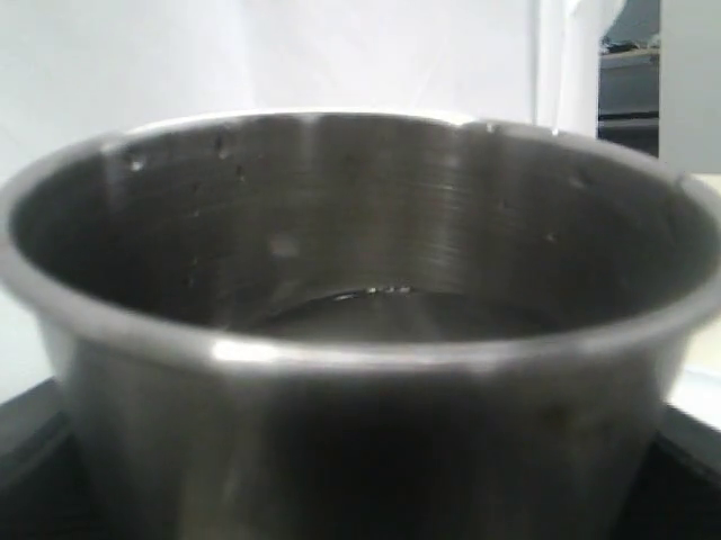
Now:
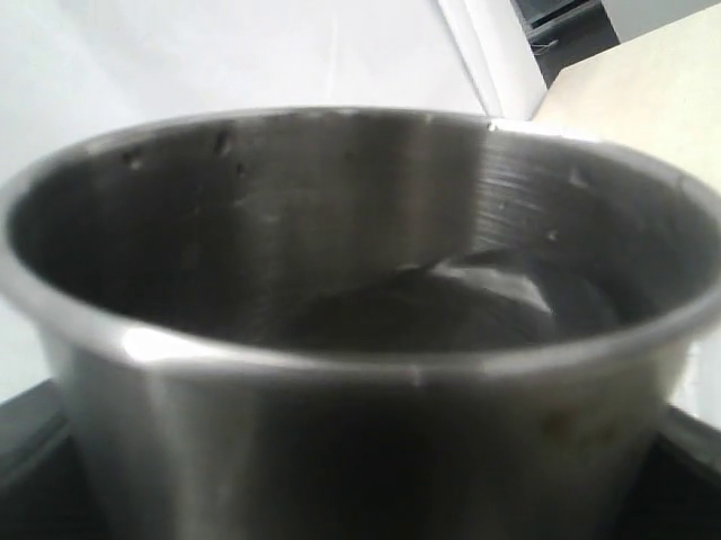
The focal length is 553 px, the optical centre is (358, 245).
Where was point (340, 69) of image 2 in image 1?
[430, 82]
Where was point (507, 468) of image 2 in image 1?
on the gripper
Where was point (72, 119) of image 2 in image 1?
[186, 21]
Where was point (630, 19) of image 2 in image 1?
[676, 150]
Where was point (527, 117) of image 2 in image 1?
hidden
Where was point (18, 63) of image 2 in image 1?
out of view
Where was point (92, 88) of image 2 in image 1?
[216, 0]
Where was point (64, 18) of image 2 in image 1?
out of view
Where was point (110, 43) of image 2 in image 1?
out of view
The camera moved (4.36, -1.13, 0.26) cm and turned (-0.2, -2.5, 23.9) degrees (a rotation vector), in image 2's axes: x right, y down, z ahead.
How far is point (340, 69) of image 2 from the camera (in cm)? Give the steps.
Same point in image 1: (430, 82)
Lens distortion: small
With the camera's turn undone = (430, 82) rotated by (0.2, 2.5, -23.9) degrees = (381, 59)
Disparity in x = 381 - 340 = 41 px
Pixels from centre = 381 - 358 = 23 px
Depth = (focal length · move right - pixels from centre · move ahead) / disparity = (553 · 4.36 - 23 · 0.26) / 41 = (2411.08 - 5.98) / 41 = 2405.1 / 41 = 58.7 cm
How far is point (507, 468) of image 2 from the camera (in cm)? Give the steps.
Same point in image 1: it moves with the camera, so can't triangulate
Estimated depth ≈ 5.7 cm
